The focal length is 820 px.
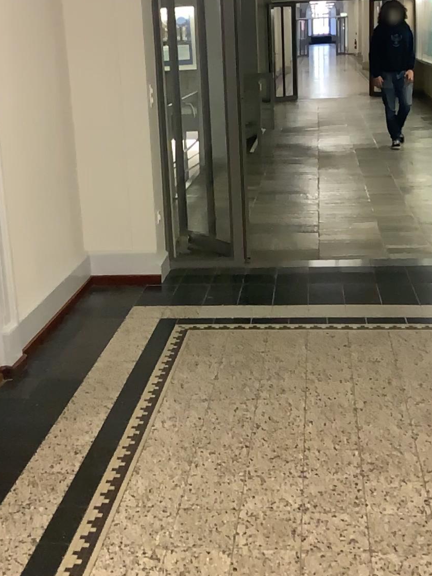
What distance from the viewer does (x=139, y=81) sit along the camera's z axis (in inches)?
190

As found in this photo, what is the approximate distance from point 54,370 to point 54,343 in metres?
0.35

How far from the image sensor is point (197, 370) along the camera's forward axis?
3.80 metres

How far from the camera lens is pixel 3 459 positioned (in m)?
3.09

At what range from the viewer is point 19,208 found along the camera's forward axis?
407 centimetres

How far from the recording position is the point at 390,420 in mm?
3249

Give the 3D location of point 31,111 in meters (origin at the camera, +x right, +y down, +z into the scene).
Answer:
(-0.98, -0.93, 4.27)

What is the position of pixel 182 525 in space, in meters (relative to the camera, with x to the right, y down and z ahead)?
(-0.11, 0.74, 2.66)

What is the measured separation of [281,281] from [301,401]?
1545 mm

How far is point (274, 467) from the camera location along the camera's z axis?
2970 mm

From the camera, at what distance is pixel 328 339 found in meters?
4.10

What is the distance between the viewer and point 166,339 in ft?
13.7

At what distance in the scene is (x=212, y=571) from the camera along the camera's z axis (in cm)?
244

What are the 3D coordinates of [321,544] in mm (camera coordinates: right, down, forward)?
(310, 755, 2533)
